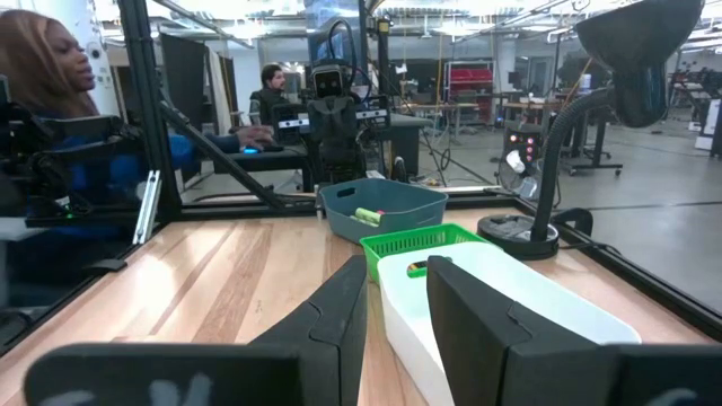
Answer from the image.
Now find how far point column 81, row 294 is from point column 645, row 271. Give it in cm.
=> 73.1
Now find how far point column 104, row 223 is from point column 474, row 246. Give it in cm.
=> 72.2
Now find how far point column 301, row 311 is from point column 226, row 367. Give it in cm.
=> 3.5
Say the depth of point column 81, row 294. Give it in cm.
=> 47.3
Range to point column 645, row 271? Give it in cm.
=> 46.6
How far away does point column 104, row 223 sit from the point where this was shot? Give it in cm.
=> 73.0
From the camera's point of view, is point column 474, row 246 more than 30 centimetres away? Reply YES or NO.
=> YES
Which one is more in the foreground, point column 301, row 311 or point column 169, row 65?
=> point column 301, row 311
